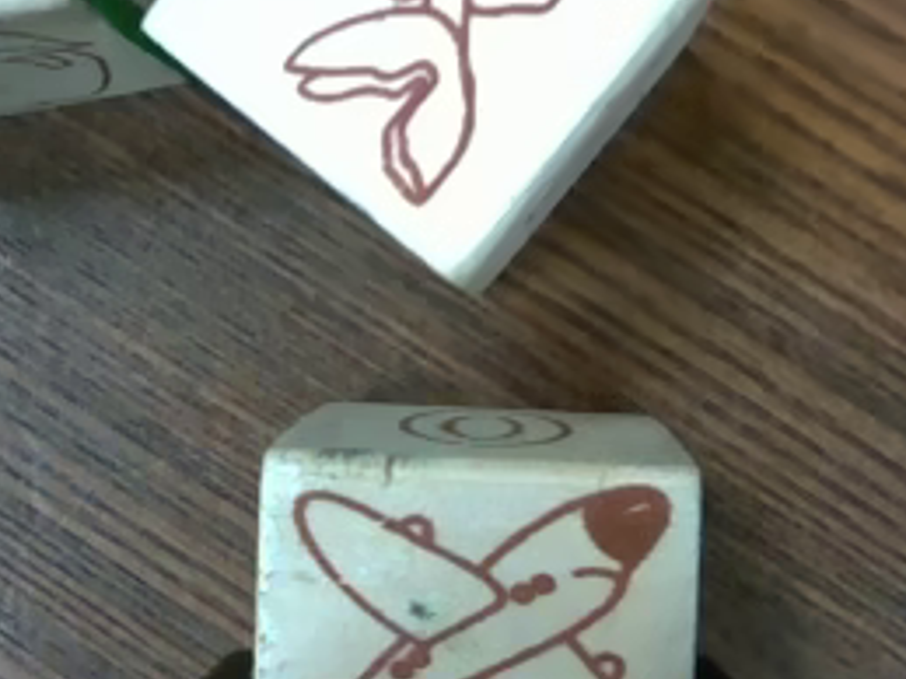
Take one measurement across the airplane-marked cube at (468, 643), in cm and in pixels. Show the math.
True size ≈ 3.0 cm
Endpoints: (261, 633), (694, 655)
Size in the image = √((694 - 261)² + (655 - 633)²) = 434 px
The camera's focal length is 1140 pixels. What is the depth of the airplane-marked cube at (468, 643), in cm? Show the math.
Distance from the camera = focal length · true size / size in the image = 1140 · 3.0 / 434 = 7.9 cm
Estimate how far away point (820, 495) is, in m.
0.11
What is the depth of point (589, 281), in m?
0.11
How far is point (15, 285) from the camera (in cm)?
11.0
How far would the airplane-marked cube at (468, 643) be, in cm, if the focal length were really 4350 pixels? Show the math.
Distance from the camera = focal length · true size / size in the image = 4350 · 3.0 / 434 = 30.1 cm
